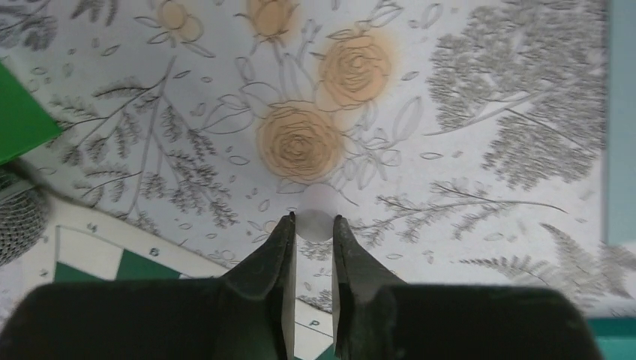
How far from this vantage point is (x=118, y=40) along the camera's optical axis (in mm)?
131

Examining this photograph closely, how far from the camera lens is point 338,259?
3.67 inches

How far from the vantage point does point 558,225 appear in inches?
6.17

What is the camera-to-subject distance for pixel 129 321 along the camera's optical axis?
31mm

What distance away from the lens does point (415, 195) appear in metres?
0.156

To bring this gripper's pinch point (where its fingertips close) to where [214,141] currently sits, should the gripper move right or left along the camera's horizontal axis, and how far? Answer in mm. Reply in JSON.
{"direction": "left", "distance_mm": 47}

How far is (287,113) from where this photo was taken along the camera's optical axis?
141 millimetres

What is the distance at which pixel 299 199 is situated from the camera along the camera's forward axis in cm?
16.4

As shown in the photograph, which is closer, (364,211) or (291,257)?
(291,257)

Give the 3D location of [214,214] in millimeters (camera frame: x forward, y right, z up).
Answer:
(174, -57, -17)

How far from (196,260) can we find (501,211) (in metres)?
0.170

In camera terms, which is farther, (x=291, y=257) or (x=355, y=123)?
(x=355, y=123)

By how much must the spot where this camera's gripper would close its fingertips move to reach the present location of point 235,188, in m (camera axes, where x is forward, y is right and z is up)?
(0.014, -0.040, 0.016)

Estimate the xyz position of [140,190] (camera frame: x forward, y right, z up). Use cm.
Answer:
(17.0, -9.5, -0.4)

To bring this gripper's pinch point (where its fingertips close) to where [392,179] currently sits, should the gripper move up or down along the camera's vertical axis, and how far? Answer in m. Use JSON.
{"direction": "up", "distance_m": 0.021}

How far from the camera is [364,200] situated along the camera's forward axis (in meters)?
0.160

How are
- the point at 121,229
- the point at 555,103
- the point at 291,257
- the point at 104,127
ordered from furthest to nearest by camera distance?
the point at 121,229
the point at 104,127
the point at 555,103
the point at 291,257

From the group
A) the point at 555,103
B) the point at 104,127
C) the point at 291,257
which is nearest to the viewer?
the point at 291,257

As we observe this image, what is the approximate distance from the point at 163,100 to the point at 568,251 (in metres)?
0.212

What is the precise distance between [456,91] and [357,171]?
2.12 inches

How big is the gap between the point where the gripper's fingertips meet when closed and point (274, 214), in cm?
3.0

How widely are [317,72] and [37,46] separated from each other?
120mm

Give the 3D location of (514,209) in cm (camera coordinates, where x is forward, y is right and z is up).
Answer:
(15.4, 9.4, -1.3)

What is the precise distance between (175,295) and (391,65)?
0.387ft

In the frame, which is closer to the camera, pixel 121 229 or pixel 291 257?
pixel 291 257

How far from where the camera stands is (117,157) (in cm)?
16.1

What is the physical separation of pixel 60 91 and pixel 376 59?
0.142 m
